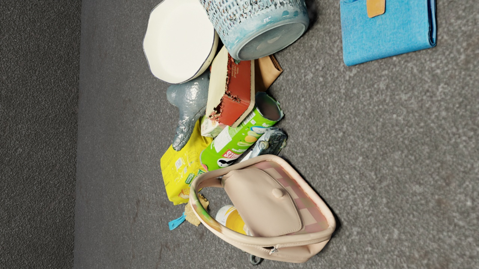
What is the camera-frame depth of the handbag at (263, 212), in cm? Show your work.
Opposite edges: (191, 208), (329, 208)
Actual size across the line of sight ≈ 22.4 cm
Size in the image = 329 − 191 = 138 px
Focal length ≈ 340 px
Distance from the camera = focal length × actual size / size in the image = 340 × 22.4 / 138 = 55.2 cm
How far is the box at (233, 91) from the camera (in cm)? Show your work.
Opposite edges: (225, 47), (217, 121)
Actual size across the line of sight ≈ 14.9 cm
Size in the image = √((225 − 217)² + (121 − 47)²) = 74 px
Distance from the camera = focal length × actual size / size in the image = 340 × 14.9 / 74 = 68.5 cm
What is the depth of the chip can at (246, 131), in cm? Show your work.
Opposite edges: (274, 99), (207, 170)
Actual size across the line of sight ≈ 21.1 cm
Size in the image = √((274 − 207)² + (170 − 99)²) = 98 px
Distance from the camera = focal length × actual size / size in the image = 340 × 21.1 / 98 = 73.2 cm
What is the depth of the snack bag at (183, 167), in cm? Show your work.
Opposite edges: (208, 137), (169, 201)
Actual size across the line of sight ≈ 20.3 cm
Size in the image = √((208 − 169)² + (201 − 137)²) = 75 px
Distance from the camera = focal length × actual size / size in the image = 340 × 20.3 / 75 = 92.0 cm
